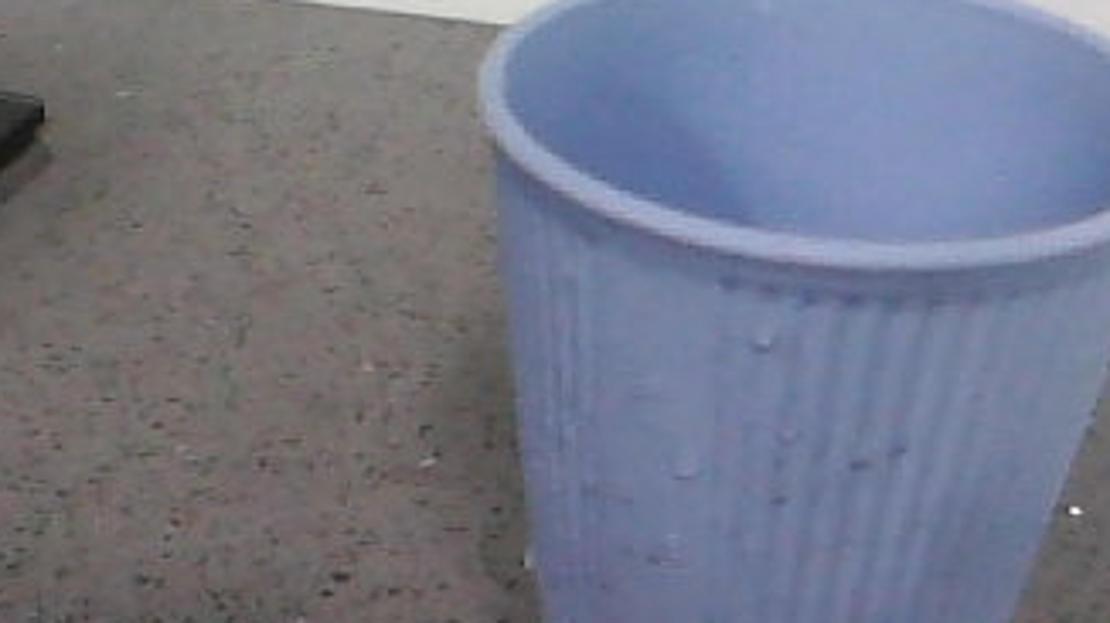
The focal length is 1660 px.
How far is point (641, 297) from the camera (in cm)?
17.5
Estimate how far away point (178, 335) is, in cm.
35.2
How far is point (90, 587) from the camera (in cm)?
28.2
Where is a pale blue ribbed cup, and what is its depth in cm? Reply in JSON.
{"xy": [737, 158], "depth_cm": 23.8}
